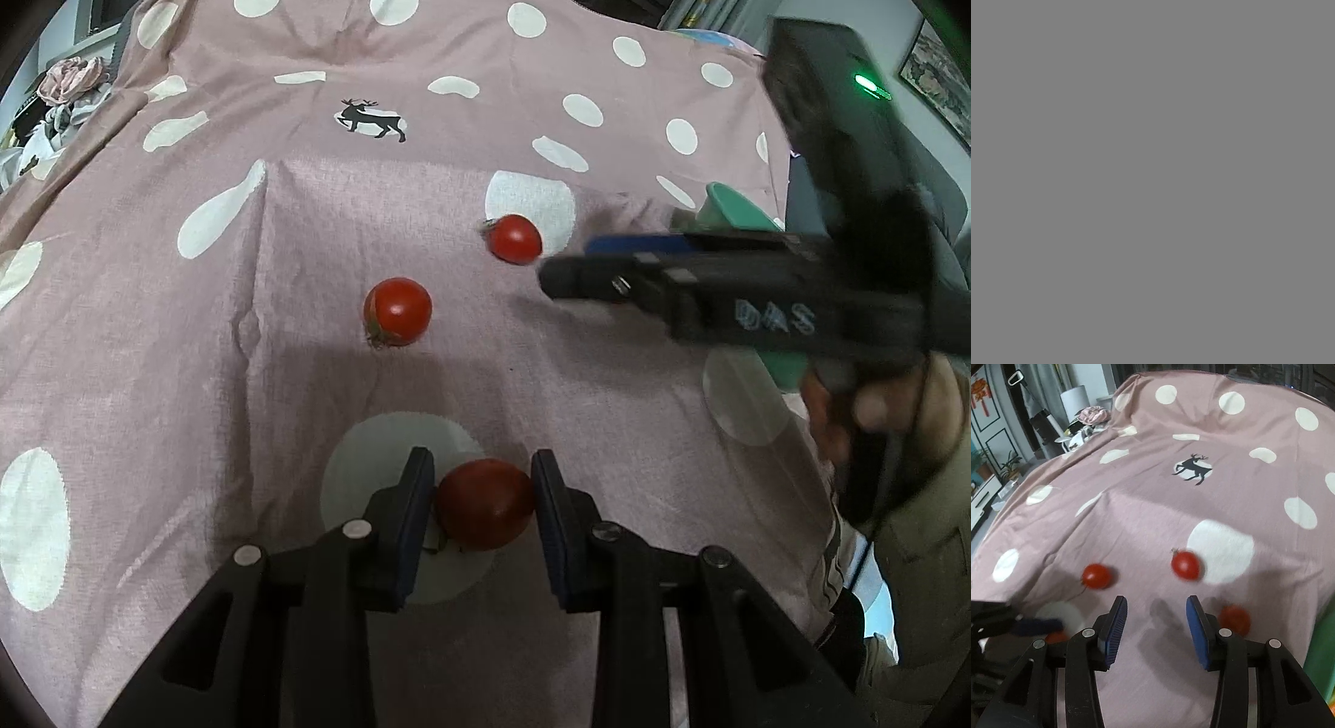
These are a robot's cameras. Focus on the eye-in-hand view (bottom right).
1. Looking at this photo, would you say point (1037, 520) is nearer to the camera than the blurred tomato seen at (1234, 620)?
No.
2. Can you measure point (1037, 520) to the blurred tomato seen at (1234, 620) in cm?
It's about 33.1 cm.
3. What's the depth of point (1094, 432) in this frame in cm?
It's roughly 51.3 cm from the lens.
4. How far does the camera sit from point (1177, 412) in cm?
It's about 37.5 cm away.
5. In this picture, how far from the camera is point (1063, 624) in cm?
About 15.2 cm from the camera.
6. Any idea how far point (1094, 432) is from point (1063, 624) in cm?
About 63.2 cm apart.
